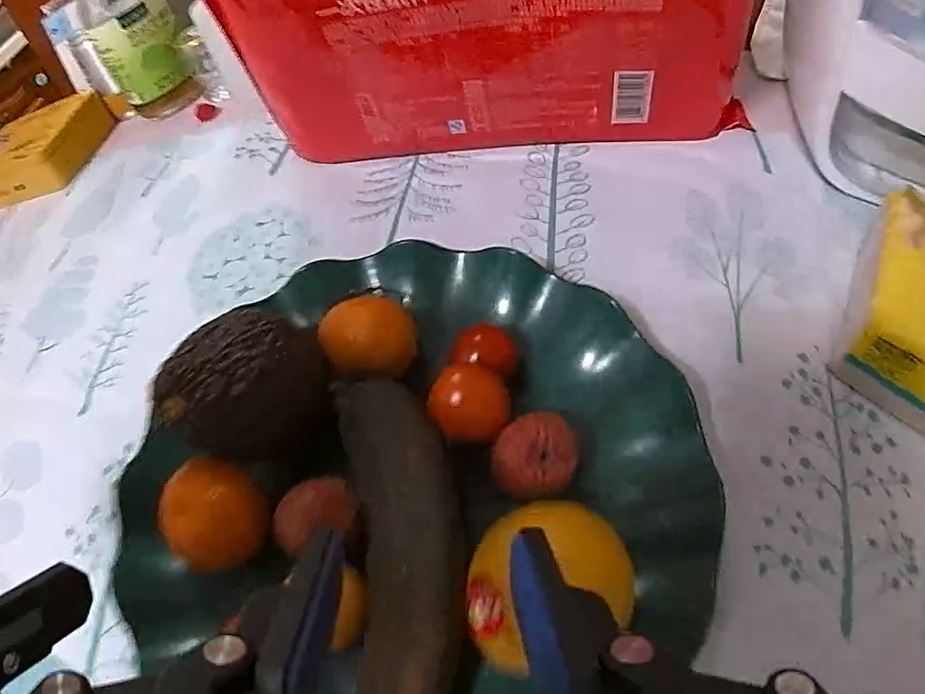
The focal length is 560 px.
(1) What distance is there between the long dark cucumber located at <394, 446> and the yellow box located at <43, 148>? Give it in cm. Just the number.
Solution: 44.8
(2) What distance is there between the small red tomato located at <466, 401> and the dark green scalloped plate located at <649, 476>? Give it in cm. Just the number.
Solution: 7.2
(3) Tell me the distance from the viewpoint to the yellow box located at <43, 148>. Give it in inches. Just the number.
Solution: 14.9
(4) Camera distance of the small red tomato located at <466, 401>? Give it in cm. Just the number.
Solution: 19.9
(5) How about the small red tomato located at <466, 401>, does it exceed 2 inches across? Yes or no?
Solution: No
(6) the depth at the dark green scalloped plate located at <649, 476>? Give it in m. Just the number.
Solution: 0.189
